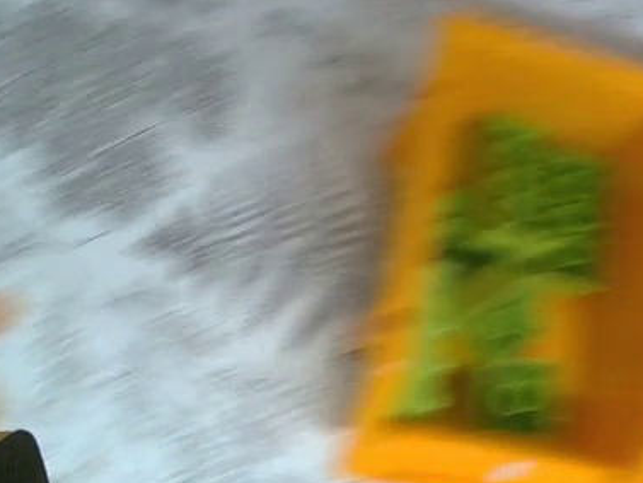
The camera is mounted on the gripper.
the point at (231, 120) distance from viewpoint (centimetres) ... 31.2
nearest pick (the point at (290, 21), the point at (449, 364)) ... point at (449, 364)
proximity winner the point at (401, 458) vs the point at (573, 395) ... point at (401, 458)
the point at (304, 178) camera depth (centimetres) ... 31.1
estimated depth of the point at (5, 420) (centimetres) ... 26.8
